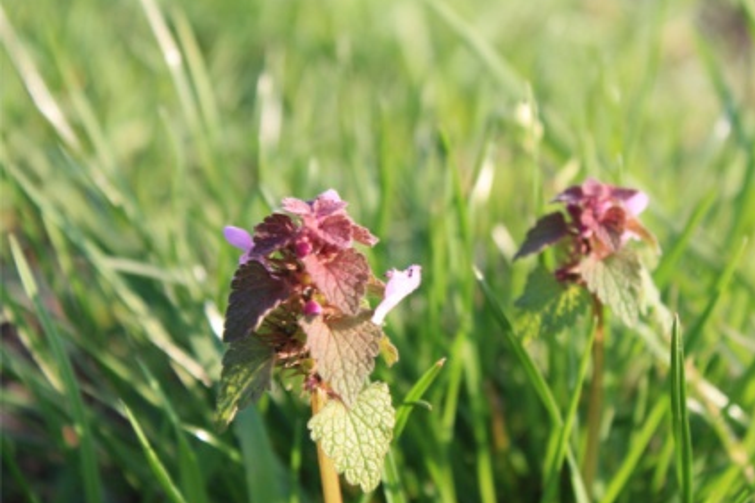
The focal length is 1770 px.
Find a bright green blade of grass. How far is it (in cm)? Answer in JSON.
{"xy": [70, 396], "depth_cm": 36.8}
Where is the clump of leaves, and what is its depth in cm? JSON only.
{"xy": [313, 327], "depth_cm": 29.9}
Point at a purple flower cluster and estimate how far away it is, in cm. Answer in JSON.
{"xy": [304, 275], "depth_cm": 30.2}
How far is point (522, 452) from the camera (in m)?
0.423
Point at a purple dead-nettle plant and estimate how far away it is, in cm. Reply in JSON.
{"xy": [589, 272], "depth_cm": 33.3}
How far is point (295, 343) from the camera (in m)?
0.307
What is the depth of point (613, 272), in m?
0.334
